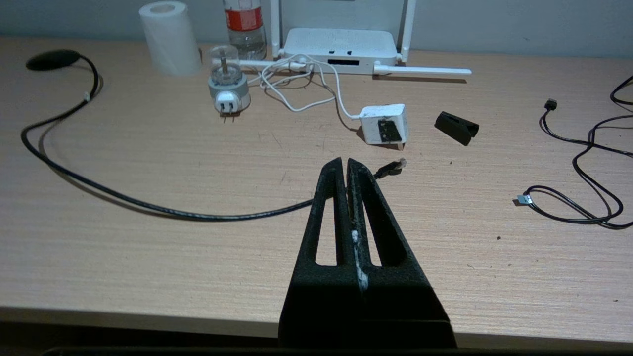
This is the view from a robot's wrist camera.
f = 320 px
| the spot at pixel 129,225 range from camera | 34.2 cm. |
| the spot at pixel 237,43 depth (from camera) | 60.2 cm. |
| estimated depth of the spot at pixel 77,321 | 29.1 cm. |
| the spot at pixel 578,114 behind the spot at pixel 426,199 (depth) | 13.5 cm. |
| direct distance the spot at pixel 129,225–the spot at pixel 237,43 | 40.4 cm. |
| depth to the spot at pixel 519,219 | 36.4 cm. |
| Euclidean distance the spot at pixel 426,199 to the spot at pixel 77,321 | 37.5 cm. |
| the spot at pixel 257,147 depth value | 43.4 cm. |
